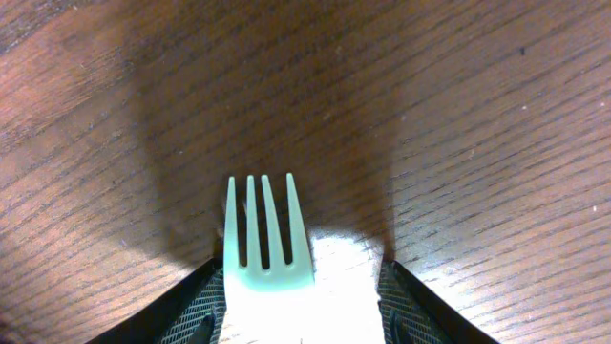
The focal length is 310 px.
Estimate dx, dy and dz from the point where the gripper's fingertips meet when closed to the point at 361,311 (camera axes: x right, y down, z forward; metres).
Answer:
(0.020, 0.012, 0.008)

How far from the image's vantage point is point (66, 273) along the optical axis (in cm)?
9.9

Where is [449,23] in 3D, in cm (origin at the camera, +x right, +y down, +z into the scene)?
(3.2, -3.2, 6.8)

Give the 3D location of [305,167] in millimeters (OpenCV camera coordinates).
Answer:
(1, -1, 82)

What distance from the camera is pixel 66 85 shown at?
75 millimetres

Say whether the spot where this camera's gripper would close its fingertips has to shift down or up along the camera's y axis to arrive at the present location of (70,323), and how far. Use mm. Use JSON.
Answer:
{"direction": "down", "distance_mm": 19}

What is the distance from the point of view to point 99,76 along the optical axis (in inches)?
2.91

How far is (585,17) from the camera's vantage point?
6.7cm

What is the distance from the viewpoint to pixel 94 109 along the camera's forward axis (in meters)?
0.08

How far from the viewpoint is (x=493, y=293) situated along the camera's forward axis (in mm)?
98

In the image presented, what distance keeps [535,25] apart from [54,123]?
0.385ft

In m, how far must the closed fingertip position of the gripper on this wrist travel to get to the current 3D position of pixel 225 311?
0.03

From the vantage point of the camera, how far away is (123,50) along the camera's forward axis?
0.234 feet

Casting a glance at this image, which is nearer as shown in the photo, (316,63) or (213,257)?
(316,63)

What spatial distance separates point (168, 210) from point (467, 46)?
3.45 inches

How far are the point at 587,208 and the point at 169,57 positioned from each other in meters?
0.12

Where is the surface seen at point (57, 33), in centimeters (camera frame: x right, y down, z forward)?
(-5.6, -3.1, 7.0)

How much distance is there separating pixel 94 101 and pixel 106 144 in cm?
1.1

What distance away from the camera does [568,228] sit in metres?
0.09

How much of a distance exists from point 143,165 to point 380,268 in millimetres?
75

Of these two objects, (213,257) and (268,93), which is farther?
(213,257)

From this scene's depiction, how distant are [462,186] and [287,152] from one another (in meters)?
0.05

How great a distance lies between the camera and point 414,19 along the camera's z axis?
0.222ft

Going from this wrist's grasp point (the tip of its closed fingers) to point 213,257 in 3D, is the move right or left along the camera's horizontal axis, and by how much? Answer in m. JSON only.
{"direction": "left", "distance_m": 0.027}
